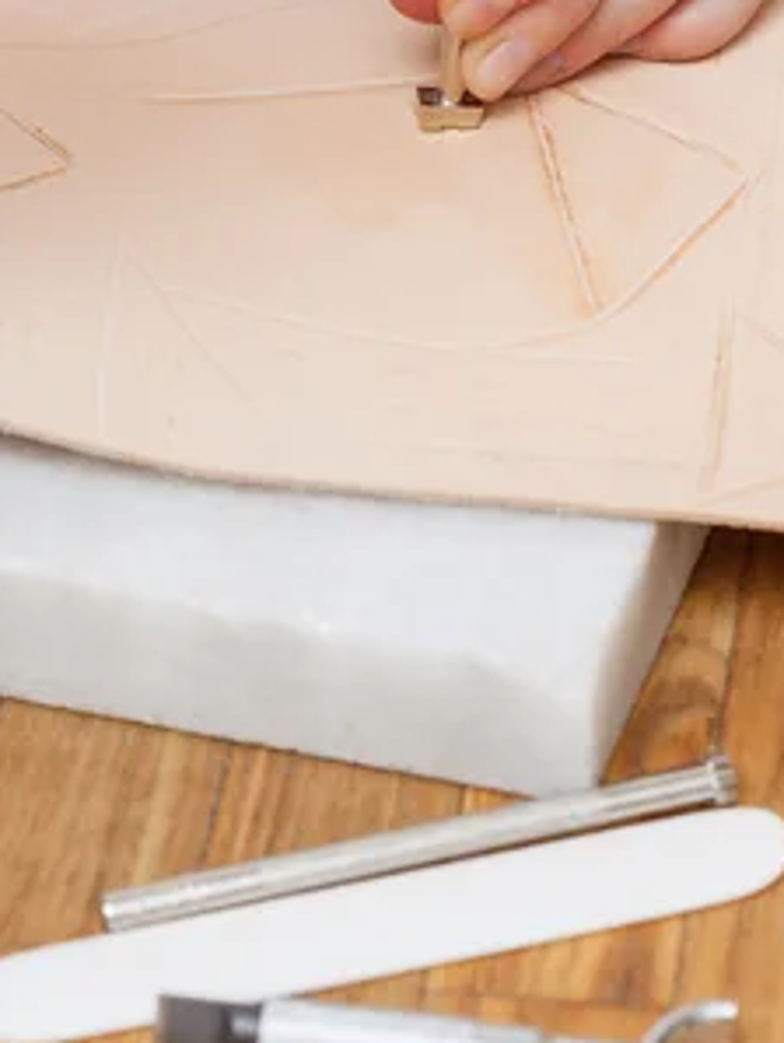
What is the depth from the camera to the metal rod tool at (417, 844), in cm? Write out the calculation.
Edges: (100, 920), (737, 776)
Real size parallel to the image plane ~ 17.8 cm
Size in the image = sqrt((737 - 100)**2 + (920 - 776)**2) = 653 px
Focal length ~ 2980 px
Depth = focal length * real size / size in the image = 2980 * 17.8 / 653 = 81.2 cm
